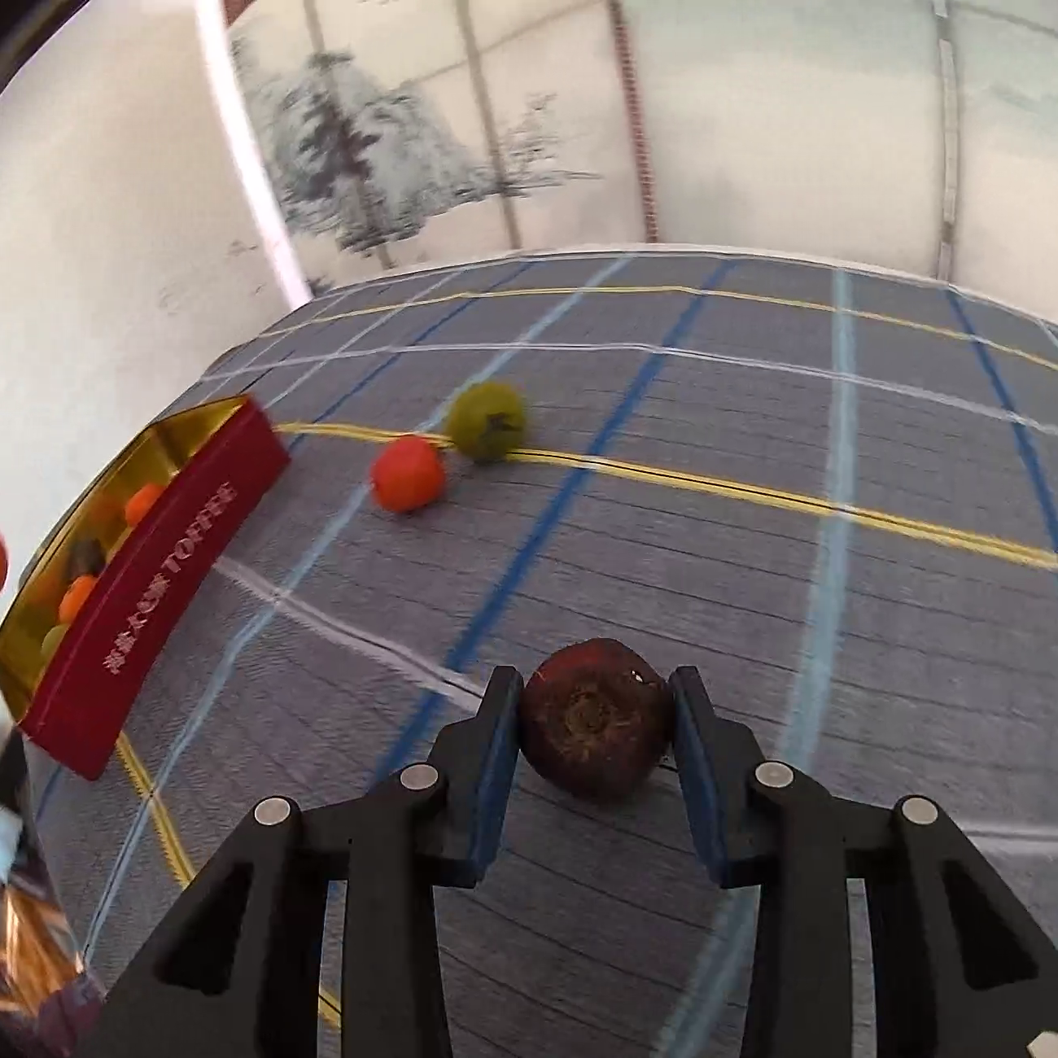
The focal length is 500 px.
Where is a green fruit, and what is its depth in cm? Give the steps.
Location: (486, 420)
Endpoints: (453, 445), (520, 398)
Apparent size = sqrt((520 - 453)**2 + (445 - 398)**2) = 82 px
Physical size ~ 3.6 cm
Distance from the camera = focal length * physical size / apparent size = 500 * 3.6 / 82 = 22.0 cm
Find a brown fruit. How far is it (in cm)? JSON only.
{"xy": [595, 710], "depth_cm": 10.4}
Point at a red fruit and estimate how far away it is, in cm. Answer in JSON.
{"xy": [404, 472], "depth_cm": 19.5}
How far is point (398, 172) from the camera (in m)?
1.009
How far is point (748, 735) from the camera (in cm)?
8.8
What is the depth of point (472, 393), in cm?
21.3
